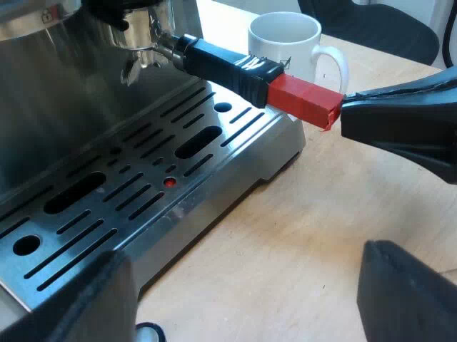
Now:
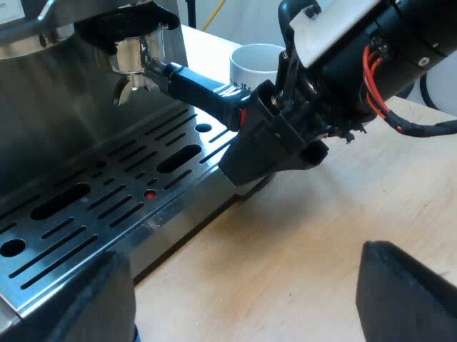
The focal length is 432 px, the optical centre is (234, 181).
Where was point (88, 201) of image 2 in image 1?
[105, 192]
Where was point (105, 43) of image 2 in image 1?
[116, 18]
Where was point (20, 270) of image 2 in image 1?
[35, 269]
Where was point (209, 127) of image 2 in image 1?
[229, 107]
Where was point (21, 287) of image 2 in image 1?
[38, 288]
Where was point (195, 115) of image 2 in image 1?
[213, 93]
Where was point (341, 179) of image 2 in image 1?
[372, 158]
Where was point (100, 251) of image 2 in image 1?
[121, 245]
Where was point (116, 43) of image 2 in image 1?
[124, 16]
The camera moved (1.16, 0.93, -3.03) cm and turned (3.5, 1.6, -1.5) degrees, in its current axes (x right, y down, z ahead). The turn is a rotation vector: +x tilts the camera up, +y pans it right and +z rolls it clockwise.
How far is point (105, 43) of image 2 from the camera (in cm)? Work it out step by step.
In image 1: (116, 18)
Lens distortion: small
Corrected for the turn = (116, 18) rotated by (-3.5, -1.6, 1.5) degrees = (109, 43)
Disparity in x = 109 - 105 = 4 px, too small to triangulate
Depth by eye ≈ 33.3 cm
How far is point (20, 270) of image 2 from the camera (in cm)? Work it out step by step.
In image 1: (35, 269)
Lens distortion: small
Corrected for the turn = (35, 269) rotated by (-3.5, -1.6, 1.5) degrees = (15, 293)
Disparity in y = 293 - 270 = 23 px
Pixels from centre = 293 - 181 = 112 px
Depth = (focal length × move down - pixels from centre × move ahead) / disparity = (432 × 0.93 - 112 × (-3.03)) / 23 = (401.76 - (-339.36)) / 23 = 741.12 / 23 = 32.2 cm
